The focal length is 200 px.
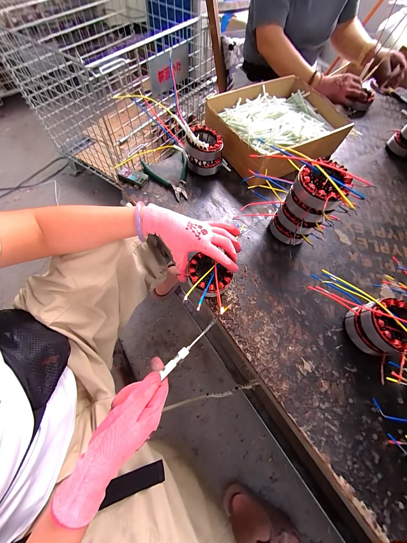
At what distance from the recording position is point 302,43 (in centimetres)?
69.2

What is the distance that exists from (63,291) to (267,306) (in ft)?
1.237

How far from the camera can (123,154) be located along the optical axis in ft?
3.047

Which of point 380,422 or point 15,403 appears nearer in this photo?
point 15,403

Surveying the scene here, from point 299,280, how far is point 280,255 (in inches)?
2.56

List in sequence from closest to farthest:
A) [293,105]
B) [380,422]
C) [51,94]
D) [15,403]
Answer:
[15,403], [380,422], [293,105], [51,94]

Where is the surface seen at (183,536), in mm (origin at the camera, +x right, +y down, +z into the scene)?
(-35, 466, 355)

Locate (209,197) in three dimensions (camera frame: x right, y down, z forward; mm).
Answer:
(15, -182, 494)

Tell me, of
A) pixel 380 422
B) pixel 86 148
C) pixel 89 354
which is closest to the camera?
pixel 380 422

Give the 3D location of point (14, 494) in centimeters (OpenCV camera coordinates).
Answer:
(-24.4, 28.8, 26.1)

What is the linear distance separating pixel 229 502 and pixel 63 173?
5.800ft

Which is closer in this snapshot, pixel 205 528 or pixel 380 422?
pixel 380 422

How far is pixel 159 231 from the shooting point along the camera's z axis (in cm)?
34.2

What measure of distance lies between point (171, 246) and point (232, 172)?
31.3 centimetres

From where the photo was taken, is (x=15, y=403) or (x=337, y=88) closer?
(x=15, y=403)

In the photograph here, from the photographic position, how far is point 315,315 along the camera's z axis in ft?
1.279

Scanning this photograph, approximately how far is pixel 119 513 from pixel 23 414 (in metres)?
0.248

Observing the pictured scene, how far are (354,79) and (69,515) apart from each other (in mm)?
1141

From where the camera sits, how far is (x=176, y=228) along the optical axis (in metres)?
0.339

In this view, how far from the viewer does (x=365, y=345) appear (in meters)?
0.351

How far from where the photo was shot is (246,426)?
75.3 cm

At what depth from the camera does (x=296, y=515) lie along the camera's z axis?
0.656 m

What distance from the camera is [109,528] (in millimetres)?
328
